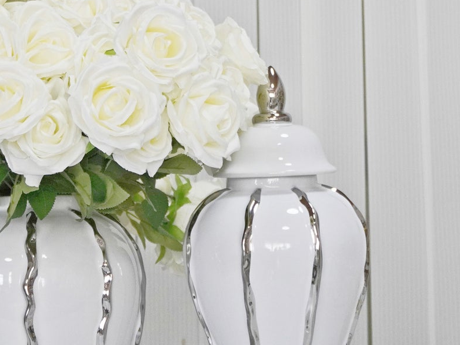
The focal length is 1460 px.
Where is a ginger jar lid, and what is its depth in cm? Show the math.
Pixel: (276, 142)
Endpoints: (269, 66), (283, 176)
Apparent size = sqrt((283 - 269)**2 + (176 - 66)**2) = 111 px
Physical size ~ 10.3 cm
Distance from the camera = focal length * physical size / apparent size = 1460 * 10.3 / 111 = 135.5 cm
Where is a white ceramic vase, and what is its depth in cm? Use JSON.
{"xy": [278, 286], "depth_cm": 130.2}
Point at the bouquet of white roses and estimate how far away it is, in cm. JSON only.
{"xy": [9, 85], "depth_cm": 123.6}
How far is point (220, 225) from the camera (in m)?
1.328
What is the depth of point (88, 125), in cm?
122.7
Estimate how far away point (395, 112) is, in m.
1.764
